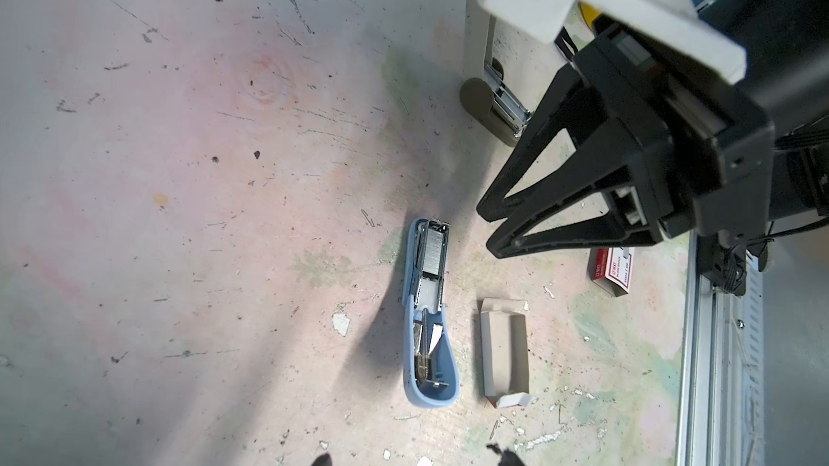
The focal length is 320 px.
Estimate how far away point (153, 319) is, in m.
0.15
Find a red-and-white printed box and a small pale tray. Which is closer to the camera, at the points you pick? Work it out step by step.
Red-and-white printed box: at (613, 270), depth: about 26.6 cm
Small pale tray: at (507, 353), depth: about 22.2 cm
Comparison: 22.2 < 26.6
Closer to the camera: small pale tray
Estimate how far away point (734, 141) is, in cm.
10.4
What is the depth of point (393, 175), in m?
0.21
